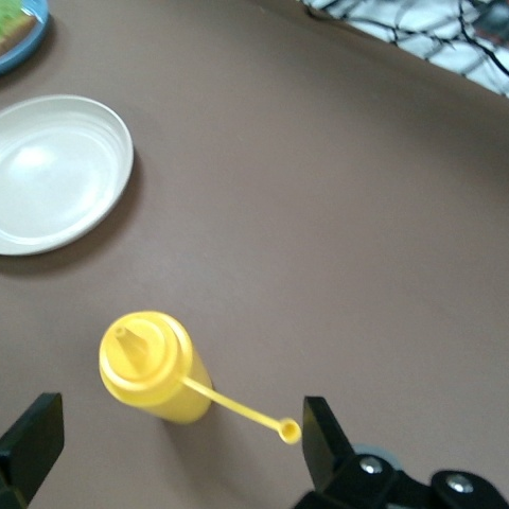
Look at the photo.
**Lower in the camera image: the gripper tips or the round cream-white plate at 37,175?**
The gripper tips are lower in the camera image.

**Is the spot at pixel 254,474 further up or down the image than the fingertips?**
In the image, the spot at pixel 254,474 appears further down.

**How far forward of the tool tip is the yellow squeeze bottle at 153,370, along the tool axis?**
Still 2.2 cm.

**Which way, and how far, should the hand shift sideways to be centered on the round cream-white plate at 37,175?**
17.5 cm to the left to line up with the round cream-white plate at 37,175.

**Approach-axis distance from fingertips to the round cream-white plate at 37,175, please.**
29.0 cm from the fingertips.

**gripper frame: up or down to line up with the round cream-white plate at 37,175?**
In the tool frame, pointing straight at the round cream-white plate at 37,175 requires the gripper to move up.

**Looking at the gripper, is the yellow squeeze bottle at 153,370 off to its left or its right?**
I'd say left.

